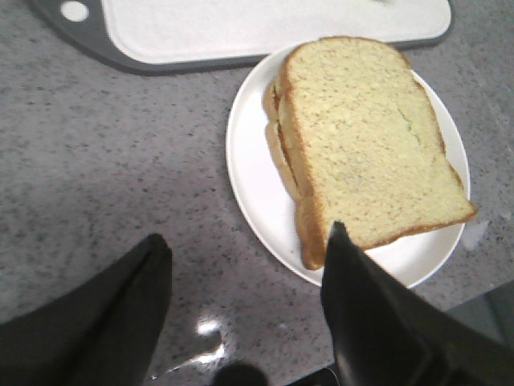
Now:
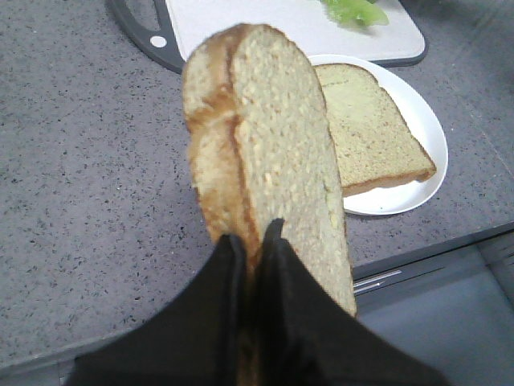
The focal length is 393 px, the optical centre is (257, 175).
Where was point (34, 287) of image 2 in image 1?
out of view
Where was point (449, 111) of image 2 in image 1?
[471, 117]
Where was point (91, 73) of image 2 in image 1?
out of view
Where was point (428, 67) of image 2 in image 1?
[451, 50]
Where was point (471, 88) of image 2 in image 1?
[499, 83]
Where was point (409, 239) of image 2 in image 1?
hidden
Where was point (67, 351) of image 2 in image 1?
out of view
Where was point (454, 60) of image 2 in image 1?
[482, 40]
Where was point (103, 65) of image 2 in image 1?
out of view
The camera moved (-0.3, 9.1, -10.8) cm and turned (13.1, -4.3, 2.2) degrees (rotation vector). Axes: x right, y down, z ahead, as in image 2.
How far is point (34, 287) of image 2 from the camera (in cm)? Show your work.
In image 1: out of view, so can't triangulate
Depth ≈ 26.2 cm
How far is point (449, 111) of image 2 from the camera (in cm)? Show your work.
In image 1: (471, 117)
Lens distortion: small
With the camera's turn undone = (471, 117) rotated by (-13.1, 4.3, -2.2) degrees = (508, 198)
Parallax in y = 198 - 111 = 87 px
Pixels from centre = 198 - 175 = 23 px
Depth = (focal length * move down - pixels from centre * move ahead) / parallax = (393 * 9.1 - 23 * (-10.8)) / 87 = (3576.3 - (-248.4)) / 87 = 3824.7 / 87 = 44.0 cm
